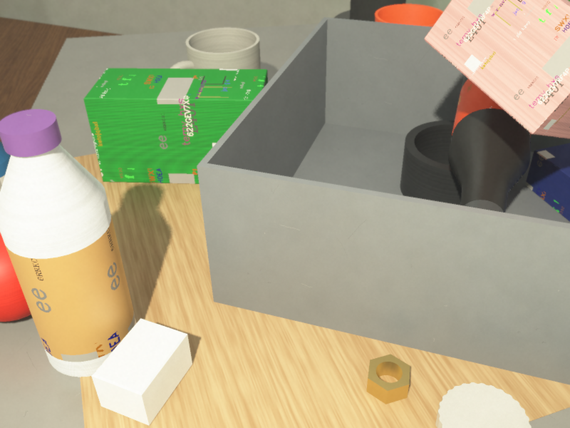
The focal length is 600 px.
| the surface at 6,252 depth (from camera) (inches) | 15.9 |
| the surface at 372,194 depth (from camera) (inches) | 13.9 |
| the box at 164,119 depth (from camera) (inches) | 21.4 |
| the surface at 190,60 depth (from camera) (inches) | 24.4 |
| the block at 143,371 depth (from camera) (inches) | 14.2 |
| the surface at 467,426 depth (from camera) (inches) | 13.7 |
